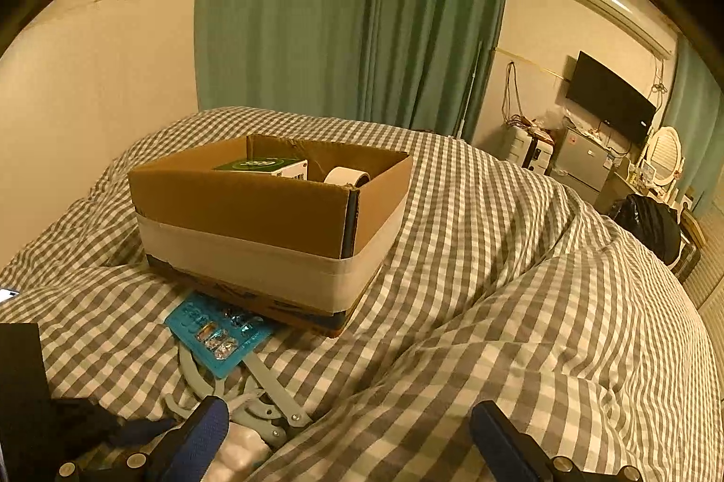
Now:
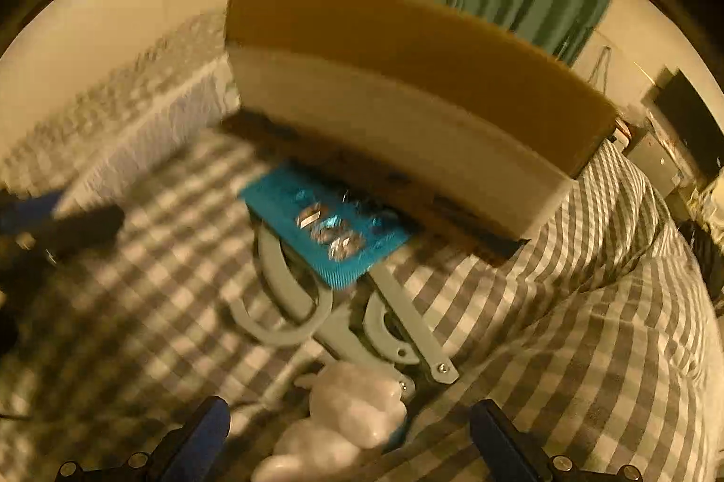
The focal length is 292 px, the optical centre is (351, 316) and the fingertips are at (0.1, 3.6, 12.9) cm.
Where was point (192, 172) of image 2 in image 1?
[134, 310]
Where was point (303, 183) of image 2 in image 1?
[202, 309]
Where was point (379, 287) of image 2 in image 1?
[251, 371]
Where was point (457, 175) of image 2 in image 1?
[273, 284]
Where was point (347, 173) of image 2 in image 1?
[227, 297]
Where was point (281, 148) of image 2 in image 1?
[189, 286]
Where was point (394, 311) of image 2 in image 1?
[261, 386]
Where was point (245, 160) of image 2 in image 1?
[167, 297]
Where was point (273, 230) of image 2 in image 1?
[185, 345]
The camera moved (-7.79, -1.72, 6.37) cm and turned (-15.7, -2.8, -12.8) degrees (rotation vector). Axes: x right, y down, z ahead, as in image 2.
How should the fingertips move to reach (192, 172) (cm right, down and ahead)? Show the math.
Same point in image 1: (134, 310)
Lens distortion: too large to triangulate
Depth by eye ≈ 14.3 cm
Right of the camera ≈ -9.7 cm
Down from the camera ≈ -8.8 cm
From the fingertips = (right, down, depth) − fingertips = (-9.7, -8.8, 14.3) − (0.1, 3.6, 12.9) = (-9.8, -12.4, 1.4) cm
Would closing now pinch that exact spot? no
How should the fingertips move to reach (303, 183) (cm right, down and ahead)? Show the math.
Same point in image 1: (202, 309)
Lens distortion: too large to triangulate
Depth by eye ≈ 15.9 cm
Right of the camera ≈ -2.8 cm
Down from the camera ≈ -7.9 cm
From the fingertips = (right, down, depth) − fingertips = (-2.8, -7.9, 15.9) − (0.1, 3.6, 12.9) = (-2.9, -11.5, 3.0) cm
Would closing now pinch that exact spot? no
